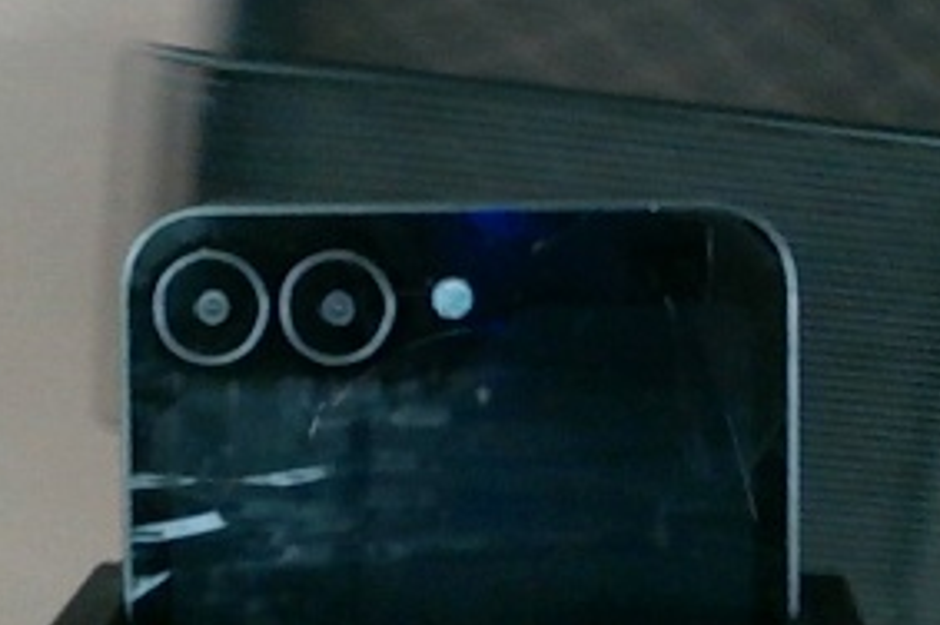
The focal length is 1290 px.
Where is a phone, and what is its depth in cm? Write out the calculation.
Pixel: (466, 467)
Edge pixels: (127, 578), (795, 571)
Apparent size = √((795 − 127)² + (578 − 571)²) = 668 px
True size ≈ 7.5 cm
Depth = focal length × true size ÷ apparent size = 1290 × 7.5 ÷ 668 = 14.5 cm
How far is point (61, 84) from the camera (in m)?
0.409
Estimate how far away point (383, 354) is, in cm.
14.3
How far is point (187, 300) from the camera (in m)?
0.143
